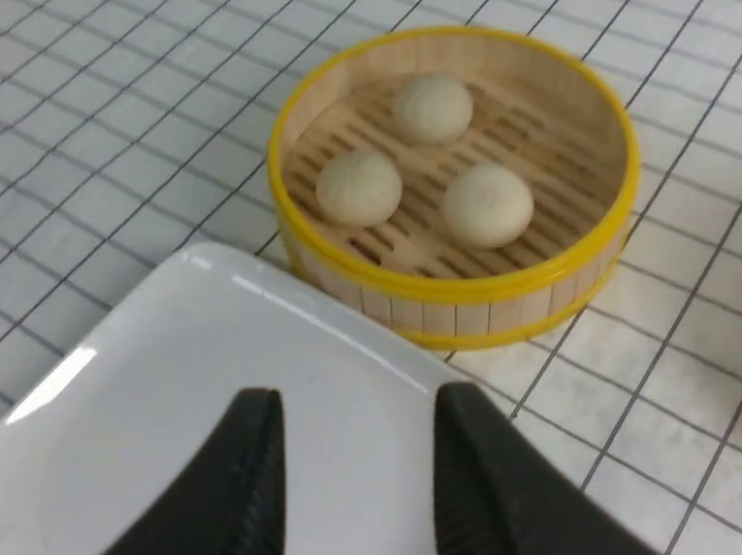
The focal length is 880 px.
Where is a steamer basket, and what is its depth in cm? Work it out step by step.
Position in the image: (460, 298)
Endpoints: (271, 188), (635, 188)
Size in pixels = 635 - 271 = 364 px
Physical size ≈ 20.4 cm
Depth = focal length × physical size / size in pixels = 880 × 20.4 / 364 = 49.3 cm
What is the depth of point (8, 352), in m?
0.549
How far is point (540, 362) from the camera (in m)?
0.498
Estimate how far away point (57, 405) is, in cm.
51.2
